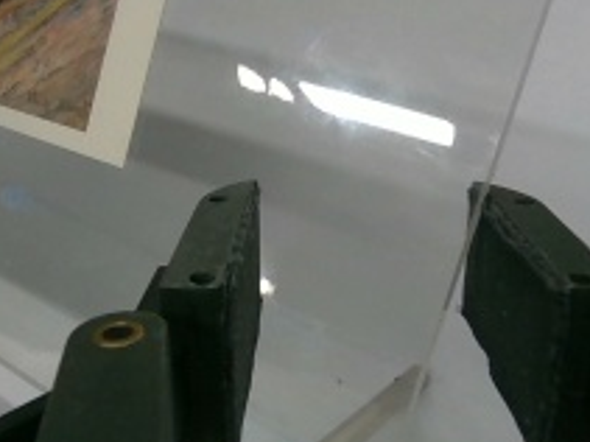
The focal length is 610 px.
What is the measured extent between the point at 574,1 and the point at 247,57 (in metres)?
0.147

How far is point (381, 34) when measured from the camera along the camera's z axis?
26.4 cm

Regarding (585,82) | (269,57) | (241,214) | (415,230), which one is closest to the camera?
(241,214)

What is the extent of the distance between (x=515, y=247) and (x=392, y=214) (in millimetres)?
121

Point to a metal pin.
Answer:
[348, 437]

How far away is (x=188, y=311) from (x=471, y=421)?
0.353ft

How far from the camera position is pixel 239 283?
82 mm

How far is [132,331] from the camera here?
0.240 ft

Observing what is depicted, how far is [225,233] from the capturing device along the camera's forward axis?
0.089m

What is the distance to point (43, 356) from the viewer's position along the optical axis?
0.189 m

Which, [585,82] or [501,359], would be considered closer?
[501,359]

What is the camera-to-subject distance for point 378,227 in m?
0.202

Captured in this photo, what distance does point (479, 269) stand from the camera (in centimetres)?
9.8

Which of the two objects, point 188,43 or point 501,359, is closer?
point 501,359

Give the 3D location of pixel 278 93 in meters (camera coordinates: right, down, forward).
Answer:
(-0.007, -0.053, 0.252)

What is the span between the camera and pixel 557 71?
233 millimetres

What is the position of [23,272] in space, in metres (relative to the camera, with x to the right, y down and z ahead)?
(-0.093, 0.018, 0.212)

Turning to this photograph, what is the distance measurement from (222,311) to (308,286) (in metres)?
0.118
